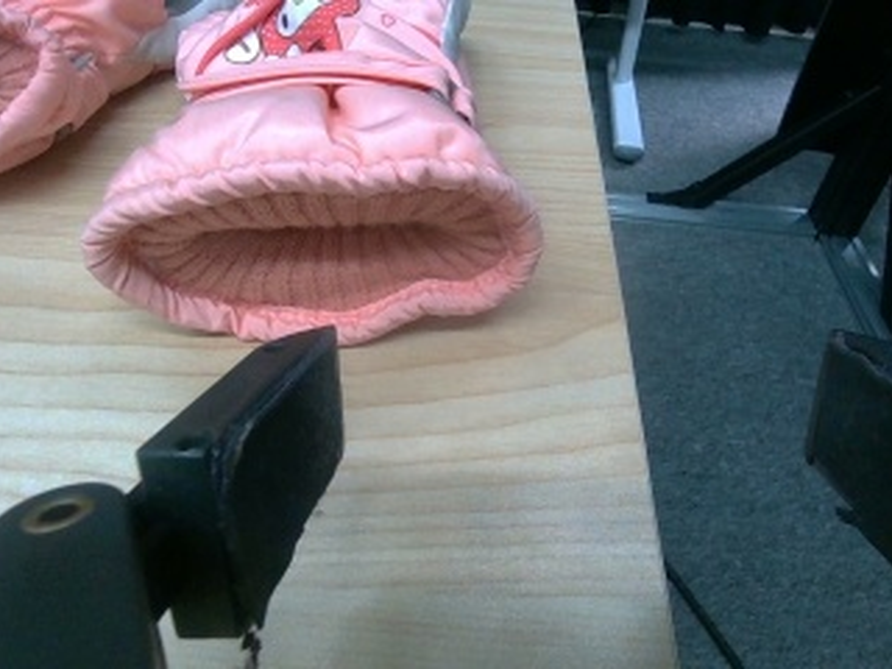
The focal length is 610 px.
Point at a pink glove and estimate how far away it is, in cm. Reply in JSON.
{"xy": [321, 204], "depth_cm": 12.5}
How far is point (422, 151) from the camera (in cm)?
12.7
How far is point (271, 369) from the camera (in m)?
0.081
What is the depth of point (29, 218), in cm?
18.0
